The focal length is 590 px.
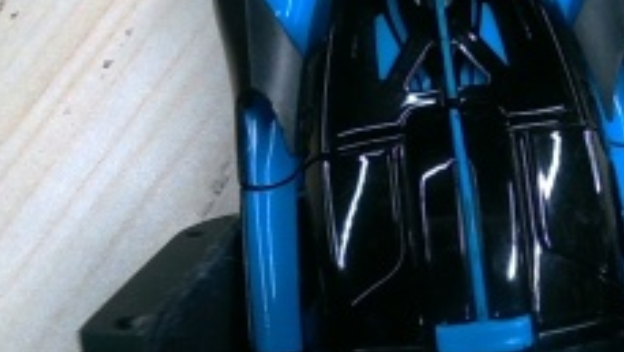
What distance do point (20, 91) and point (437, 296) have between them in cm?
9.9

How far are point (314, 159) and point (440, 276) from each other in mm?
21

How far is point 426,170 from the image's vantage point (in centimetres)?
6.7

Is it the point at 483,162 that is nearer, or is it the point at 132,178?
the point at 483,162

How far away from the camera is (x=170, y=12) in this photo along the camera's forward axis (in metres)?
0.127

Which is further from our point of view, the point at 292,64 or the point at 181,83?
the point at 181,83

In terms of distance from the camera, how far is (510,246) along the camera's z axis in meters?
0.070

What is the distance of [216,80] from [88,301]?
0.048 meters

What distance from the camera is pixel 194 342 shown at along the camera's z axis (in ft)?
0.231

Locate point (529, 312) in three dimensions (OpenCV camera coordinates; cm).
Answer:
(2.7, 1.7, 6.9)

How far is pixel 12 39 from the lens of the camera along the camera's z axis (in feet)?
0.432

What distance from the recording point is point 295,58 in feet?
0.252

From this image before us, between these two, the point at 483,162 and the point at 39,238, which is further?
the point at 39,238

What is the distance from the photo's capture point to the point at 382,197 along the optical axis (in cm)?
6.8

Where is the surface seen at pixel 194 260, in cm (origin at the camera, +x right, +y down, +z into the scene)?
(-1.4, 1.1, 7.6)

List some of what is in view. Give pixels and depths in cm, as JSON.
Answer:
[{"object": "blue toy car", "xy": [448, 156], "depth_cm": 6.6}]

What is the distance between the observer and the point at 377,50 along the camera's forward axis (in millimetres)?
73

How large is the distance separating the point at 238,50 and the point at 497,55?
0.033 meters
